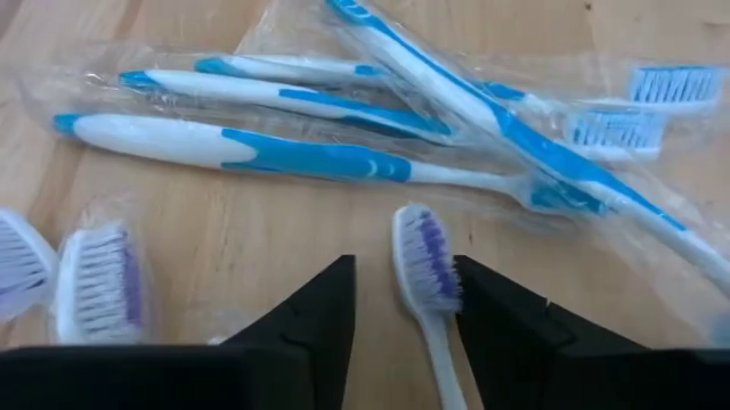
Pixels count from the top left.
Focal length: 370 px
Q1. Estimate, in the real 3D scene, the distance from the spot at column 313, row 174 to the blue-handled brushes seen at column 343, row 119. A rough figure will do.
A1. 2 centimetres

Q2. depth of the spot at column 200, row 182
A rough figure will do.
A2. 12 centimetres

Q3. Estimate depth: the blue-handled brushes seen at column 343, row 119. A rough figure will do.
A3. 12 centimetres

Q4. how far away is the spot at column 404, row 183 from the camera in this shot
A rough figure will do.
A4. 12 centimetres

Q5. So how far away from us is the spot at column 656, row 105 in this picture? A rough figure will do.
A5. 12 centimetres

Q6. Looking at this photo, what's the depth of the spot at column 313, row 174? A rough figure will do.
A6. 12 centimetres

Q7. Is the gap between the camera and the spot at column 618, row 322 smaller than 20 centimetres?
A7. yes

